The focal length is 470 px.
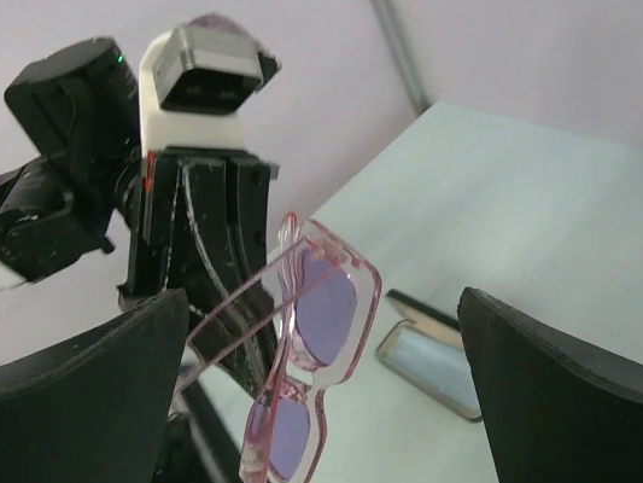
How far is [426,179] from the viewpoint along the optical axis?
832 mm

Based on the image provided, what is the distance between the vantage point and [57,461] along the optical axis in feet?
0.259

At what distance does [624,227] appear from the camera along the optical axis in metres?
0.599

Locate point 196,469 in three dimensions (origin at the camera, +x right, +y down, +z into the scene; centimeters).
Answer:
(-16.8, 30.5, 62.9)

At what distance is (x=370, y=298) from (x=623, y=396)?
0.105 metres

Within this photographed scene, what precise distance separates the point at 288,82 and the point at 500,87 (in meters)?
0.364

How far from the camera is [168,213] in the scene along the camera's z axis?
0.244m

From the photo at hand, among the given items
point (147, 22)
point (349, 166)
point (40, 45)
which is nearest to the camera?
point (40, 45)

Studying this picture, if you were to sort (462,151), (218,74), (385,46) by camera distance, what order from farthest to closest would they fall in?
(385,46) → (462,151) → (218,74)

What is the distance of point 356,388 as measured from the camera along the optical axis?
2.059ft

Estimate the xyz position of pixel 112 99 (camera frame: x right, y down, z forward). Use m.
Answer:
(-0.125, -0.085, 0.282)

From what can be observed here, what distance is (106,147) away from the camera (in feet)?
0.961

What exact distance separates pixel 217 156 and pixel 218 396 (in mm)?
562

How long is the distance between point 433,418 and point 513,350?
0.492 metres

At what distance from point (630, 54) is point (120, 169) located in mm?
613

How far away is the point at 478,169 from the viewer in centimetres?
78.8

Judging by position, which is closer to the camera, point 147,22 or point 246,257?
point 246,257

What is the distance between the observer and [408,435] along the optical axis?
1.822 ft

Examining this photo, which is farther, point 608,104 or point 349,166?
point 349,166

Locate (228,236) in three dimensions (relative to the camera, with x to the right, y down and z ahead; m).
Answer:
(-0.049, -0.003, 0.249)

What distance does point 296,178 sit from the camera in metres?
0.924

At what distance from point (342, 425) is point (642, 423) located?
0.580 metres
